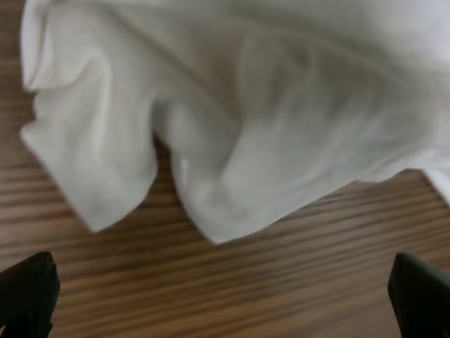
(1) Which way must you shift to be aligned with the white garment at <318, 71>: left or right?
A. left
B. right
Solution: B
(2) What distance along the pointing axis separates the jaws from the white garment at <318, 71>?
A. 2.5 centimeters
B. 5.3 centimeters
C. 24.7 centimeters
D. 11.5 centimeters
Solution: B
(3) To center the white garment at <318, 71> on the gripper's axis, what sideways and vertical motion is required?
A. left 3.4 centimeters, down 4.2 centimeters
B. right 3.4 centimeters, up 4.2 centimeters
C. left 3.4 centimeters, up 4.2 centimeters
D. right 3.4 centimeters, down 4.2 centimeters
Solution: B
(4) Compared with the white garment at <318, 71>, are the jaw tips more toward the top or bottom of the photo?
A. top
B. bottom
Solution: B
